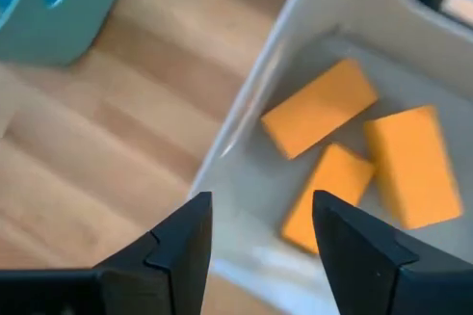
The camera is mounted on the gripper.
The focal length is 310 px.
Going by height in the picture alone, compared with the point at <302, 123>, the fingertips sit lower.
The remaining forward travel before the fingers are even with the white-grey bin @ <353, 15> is 0.082 meters.
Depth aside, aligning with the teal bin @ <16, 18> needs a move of 0.103 meters left and 0.062 meters up.
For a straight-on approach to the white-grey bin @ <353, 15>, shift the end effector 0.052 meters right and 0.065 meters up.
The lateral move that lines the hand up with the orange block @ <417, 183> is 0.087 meters right.
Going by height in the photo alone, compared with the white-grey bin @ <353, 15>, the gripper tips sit lower.
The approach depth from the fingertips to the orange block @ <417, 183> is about 0.053 meters.
